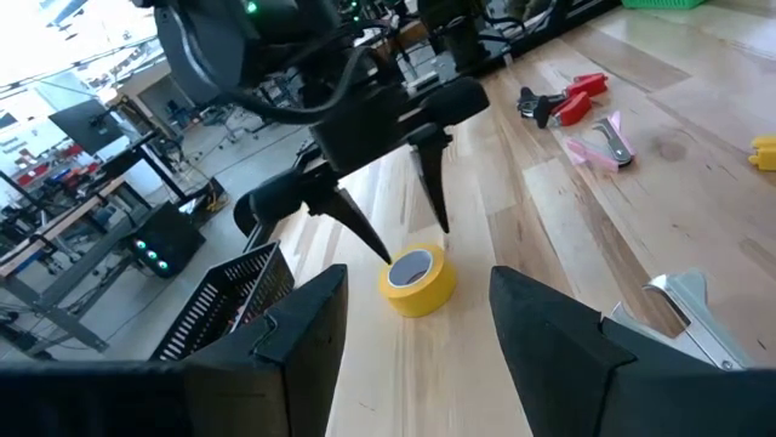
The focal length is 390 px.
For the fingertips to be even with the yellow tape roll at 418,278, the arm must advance 18.7 centimetres.
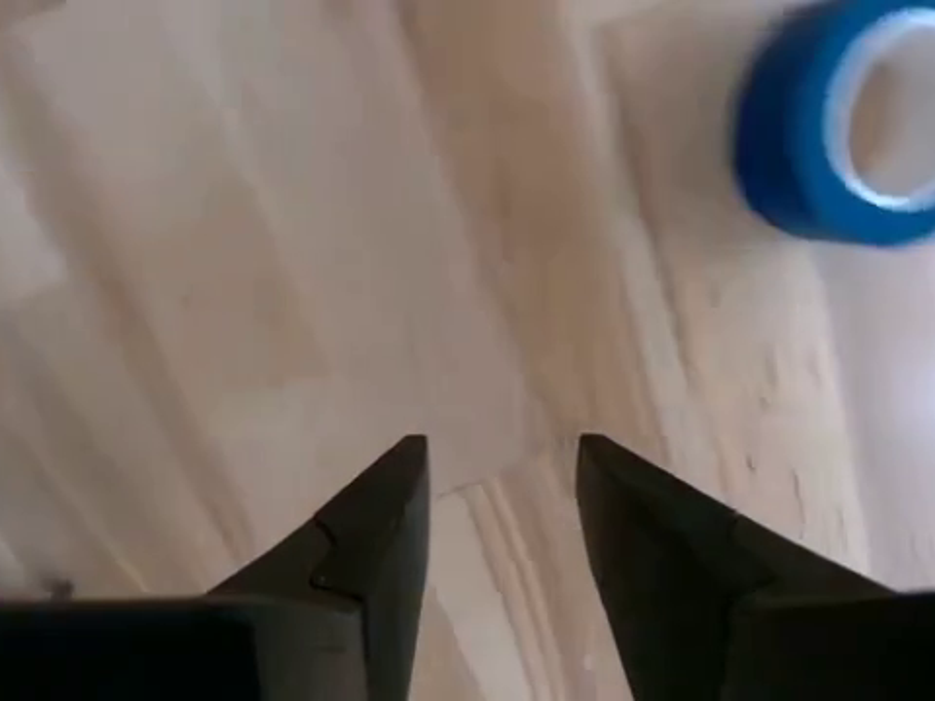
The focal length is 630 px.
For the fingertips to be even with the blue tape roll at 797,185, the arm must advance 5.4 centimetres.
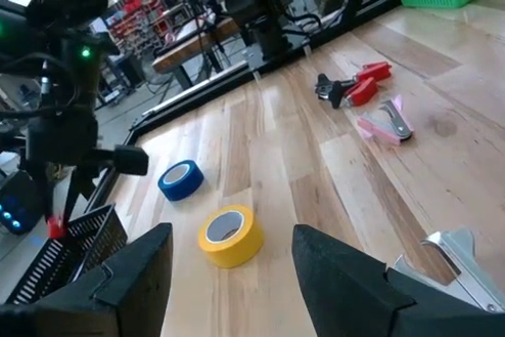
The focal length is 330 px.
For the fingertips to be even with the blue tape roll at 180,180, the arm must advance 32.7 centimetres.
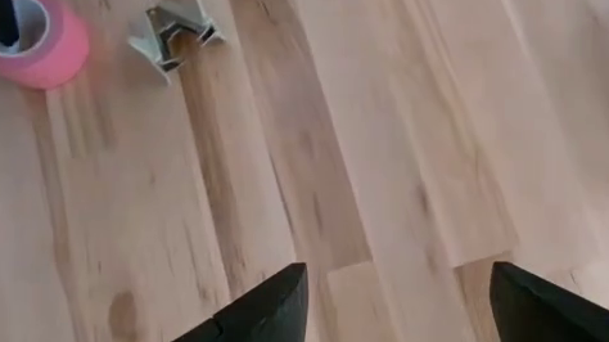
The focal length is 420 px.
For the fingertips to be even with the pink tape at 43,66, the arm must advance 17.4 centimetres.
